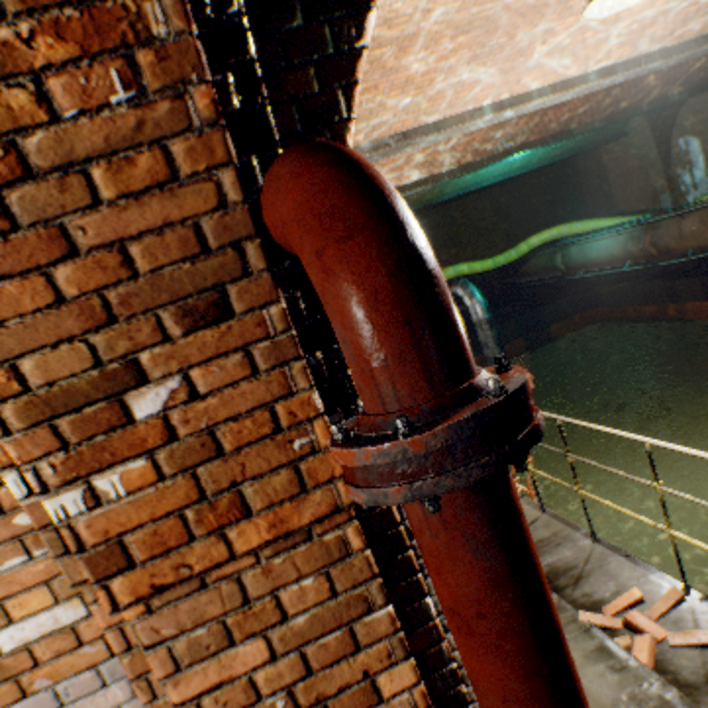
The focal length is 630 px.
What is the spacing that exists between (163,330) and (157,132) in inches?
16.7

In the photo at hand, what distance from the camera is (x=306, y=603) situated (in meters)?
1.73

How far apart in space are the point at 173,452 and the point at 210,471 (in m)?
0.10

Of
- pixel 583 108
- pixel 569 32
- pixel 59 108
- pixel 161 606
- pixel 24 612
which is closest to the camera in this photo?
pixel 59 108

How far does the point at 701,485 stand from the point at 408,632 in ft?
54.6

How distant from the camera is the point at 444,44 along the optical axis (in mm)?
6001

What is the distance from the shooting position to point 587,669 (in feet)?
12.8

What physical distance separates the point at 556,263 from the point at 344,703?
19.1 meters

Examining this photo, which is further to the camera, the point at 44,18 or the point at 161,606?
the point at 161,606

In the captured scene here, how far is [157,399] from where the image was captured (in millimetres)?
1532

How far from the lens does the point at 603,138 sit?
62.0 feet

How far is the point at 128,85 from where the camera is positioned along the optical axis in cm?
120

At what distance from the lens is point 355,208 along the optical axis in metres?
1.09

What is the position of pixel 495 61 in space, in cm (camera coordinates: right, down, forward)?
(150, -299, 678)

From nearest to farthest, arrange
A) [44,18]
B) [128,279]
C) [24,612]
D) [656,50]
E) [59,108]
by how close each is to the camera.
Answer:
1. [44,18]
2. [59,108]
3. [128,279]
4. [24,612]
5. [656,50]

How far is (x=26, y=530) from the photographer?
7.14ft

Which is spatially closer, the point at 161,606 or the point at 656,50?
the point at 161,606

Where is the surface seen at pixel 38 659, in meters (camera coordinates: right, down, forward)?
(-1.11, 1.10, 2.22)

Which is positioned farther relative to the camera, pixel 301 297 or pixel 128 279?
pixel 301 297

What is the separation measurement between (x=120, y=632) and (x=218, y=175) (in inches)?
55.3

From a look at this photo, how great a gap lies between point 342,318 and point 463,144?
11545mm

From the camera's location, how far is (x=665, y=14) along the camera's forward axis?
727cm

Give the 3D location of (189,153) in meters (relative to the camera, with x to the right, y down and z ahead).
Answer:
(-0.32, -0.38, 1.31)
